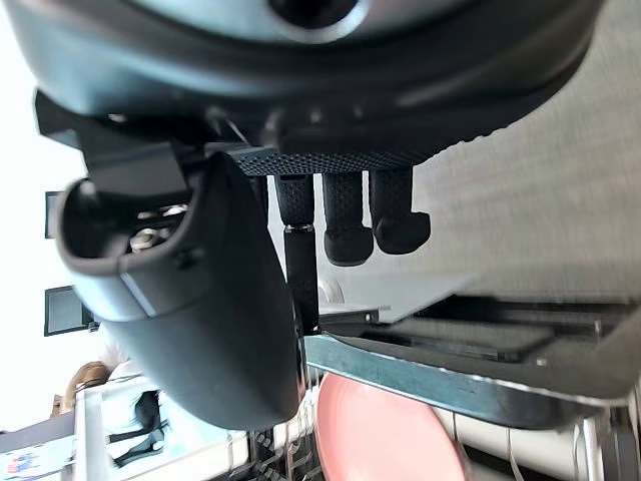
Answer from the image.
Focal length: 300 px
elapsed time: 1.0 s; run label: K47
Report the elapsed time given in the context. 1.0 s
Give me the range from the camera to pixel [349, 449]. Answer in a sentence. It's about 0.355 m away.
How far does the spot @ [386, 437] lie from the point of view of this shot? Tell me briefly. Somewhere near 0.318 m.
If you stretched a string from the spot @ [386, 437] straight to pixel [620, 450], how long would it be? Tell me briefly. Around 0.201 m, point to point.
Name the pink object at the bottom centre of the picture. A pink plate or dish
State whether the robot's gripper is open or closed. It looks open
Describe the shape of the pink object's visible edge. The pink object's visible edge is curved and rounded.
